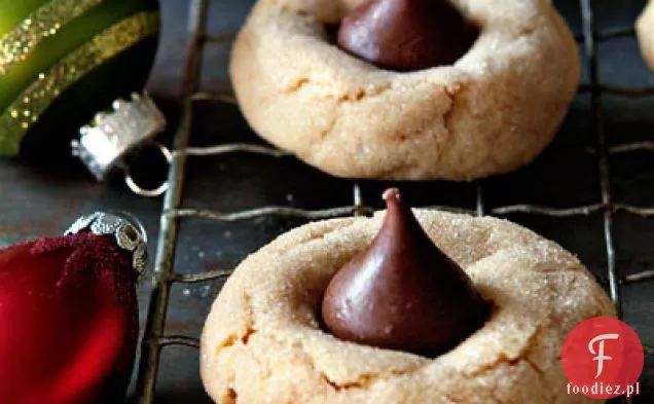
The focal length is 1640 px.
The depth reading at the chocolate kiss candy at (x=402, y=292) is 22 centimetres.
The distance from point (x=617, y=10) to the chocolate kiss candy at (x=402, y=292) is 12 centimetres.
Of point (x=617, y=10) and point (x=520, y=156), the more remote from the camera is point (x=617, y=10).
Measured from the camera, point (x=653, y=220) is 27 centimetres away.
